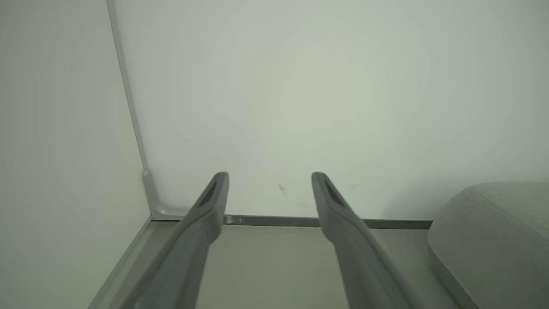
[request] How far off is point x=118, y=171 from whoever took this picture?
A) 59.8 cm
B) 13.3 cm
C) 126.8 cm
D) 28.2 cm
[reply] A
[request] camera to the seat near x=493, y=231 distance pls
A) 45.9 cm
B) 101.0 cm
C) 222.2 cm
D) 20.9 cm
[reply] A
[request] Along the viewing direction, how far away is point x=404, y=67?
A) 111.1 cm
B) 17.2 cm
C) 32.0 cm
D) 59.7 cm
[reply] D
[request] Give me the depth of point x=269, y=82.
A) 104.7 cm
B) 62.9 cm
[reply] B
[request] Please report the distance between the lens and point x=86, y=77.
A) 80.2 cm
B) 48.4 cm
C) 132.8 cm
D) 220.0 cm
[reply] B
